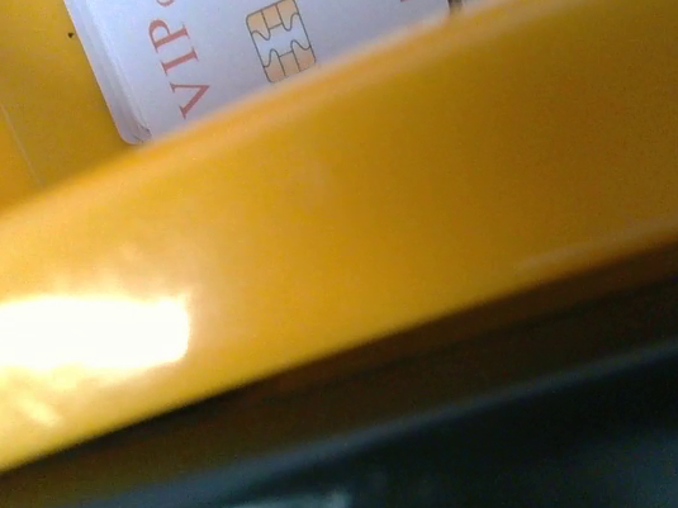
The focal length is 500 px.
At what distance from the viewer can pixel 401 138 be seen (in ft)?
0.165

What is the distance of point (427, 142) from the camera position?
50 mm

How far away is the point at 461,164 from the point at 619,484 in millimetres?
33

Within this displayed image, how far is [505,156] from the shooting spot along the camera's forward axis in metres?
0.050

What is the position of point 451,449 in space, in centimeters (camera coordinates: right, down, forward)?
(1.0, 1.7, 4.4)

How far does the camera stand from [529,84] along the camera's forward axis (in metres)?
0.048

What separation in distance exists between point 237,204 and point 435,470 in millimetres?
33

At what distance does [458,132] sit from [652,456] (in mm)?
34

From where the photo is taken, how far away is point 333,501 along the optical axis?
4.5 cm

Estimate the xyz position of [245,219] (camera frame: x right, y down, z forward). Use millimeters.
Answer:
(-10, -4, 54)

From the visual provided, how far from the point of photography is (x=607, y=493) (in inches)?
1.67

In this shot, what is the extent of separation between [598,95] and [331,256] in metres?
0.031

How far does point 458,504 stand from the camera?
0.145 ft

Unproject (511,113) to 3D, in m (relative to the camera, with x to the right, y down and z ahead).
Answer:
(0.017, -0.014, 0.049)

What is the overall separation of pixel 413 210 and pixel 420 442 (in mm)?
23

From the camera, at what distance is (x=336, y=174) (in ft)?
0.169

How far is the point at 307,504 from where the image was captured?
0.046 m
